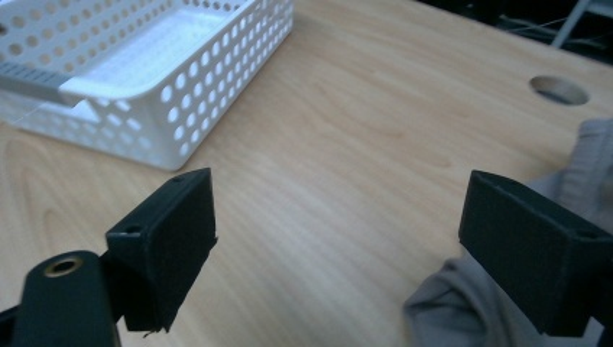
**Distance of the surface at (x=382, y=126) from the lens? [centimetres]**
25.9 centimetres.

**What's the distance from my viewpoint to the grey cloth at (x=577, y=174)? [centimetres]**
16.6 centimetres.

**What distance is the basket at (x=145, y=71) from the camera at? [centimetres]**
30.3 centimetres.

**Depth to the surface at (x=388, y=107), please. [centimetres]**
27.5 centimetres.

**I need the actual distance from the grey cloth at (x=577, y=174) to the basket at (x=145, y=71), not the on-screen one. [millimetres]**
344 millimetres.

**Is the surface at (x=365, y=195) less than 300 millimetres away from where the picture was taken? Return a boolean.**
True

